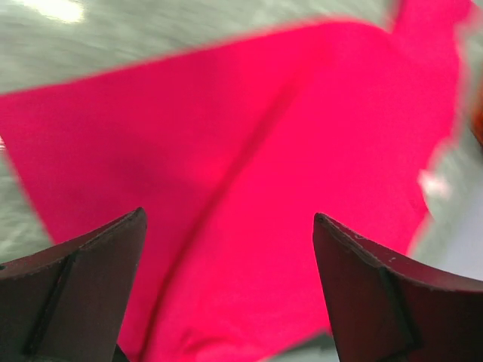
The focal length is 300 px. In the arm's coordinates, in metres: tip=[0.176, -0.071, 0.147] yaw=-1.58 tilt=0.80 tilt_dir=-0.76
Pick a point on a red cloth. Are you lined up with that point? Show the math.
Red cloth: pixel (238, 139)
Where the gripper would land if lowered vertically: (145, 160)
Gap right in the picture ≈ 0.095 m
Gap up in the picture ≈ 0.010 m
Picture right, in the arm's axes = (cos(yaw), sin(yaw)) = (cos(-1.58), sin(-1.58)) = (-0.009, -1.000)
Picture up, in the arm's axes = (-sin(yaw), cos(yaw)) = (1.000, -0.009)
Move = gap right × picture right + gap up × picture up = 0.095 × (-0.009, -1.000) + 0.010 × (1.000, -0.009) = (0.009, -0.095) m
New position = tip + move = (0.176, -0.071) + (0.009, -0.095) = (0.185, -0.166) m
Length of the move = √(0.009² + (-0.095)²) = 0.095 m
Lined up (within 0.02 m)? 0.095 ≥ 0.02, so no
